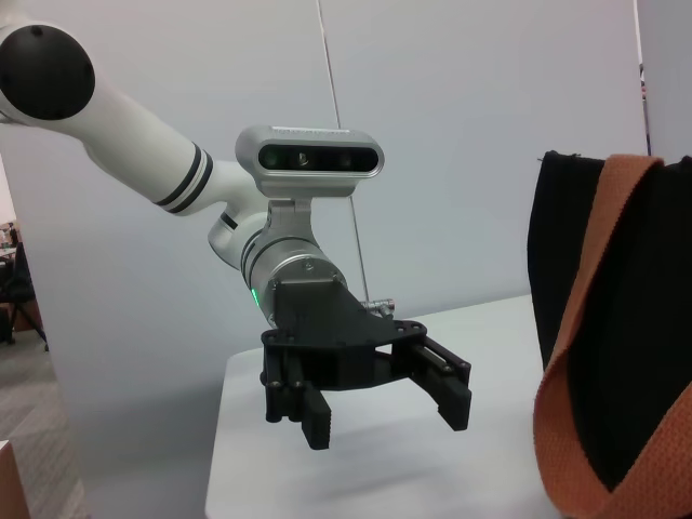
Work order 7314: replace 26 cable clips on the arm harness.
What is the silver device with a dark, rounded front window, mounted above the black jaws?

A depth camera

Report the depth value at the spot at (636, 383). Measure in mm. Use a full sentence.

The spot at (636, 383) lies at roughly 263 mm from the camera.

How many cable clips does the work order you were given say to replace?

26 cable clips

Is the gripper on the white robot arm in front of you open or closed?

The gripper is open, with a gap between its two jaws.

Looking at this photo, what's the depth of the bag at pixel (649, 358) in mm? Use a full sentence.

In this image, the depth of the bag at pixel (649, 358) is roughly 259 mm.

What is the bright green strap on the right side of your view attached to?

The strap is orange-brown, not green; it's on a black bag

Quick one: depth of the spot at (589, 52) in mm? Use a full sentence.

The estimated depth of the spot at (589, 52) from the camera is 853 mm.

